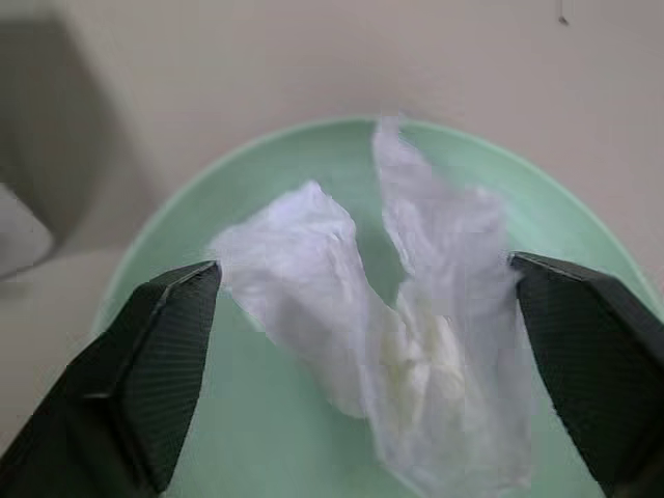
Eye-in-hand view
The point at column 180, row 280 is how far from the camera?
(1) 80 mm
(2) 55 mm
1
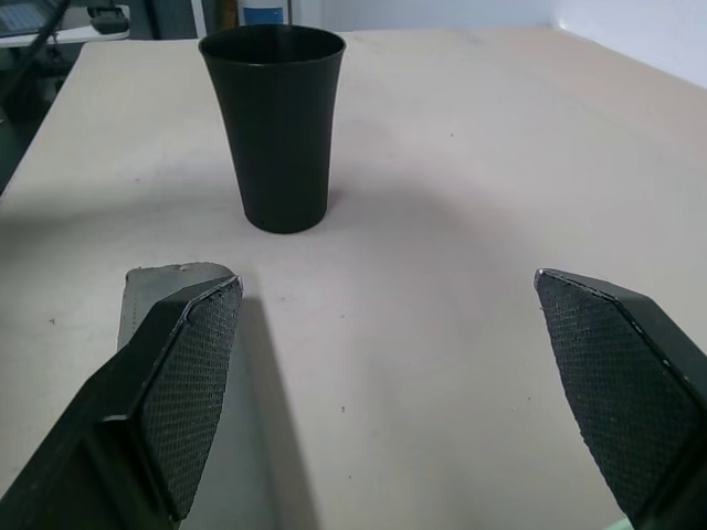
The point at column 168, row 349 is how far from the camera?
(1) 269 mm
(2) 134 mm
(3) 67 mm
3
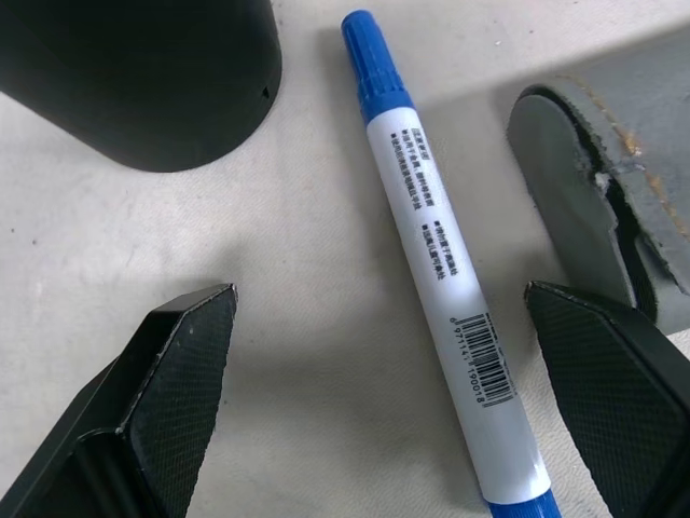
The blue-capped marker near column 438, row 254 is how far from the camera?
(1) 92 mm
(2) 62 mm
1
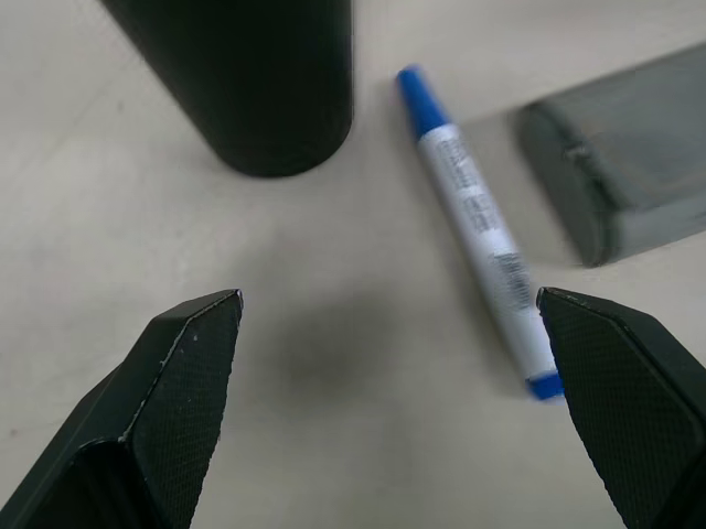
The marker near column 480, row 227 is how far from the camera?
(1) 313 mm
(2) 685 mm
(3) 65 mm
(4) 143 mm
4
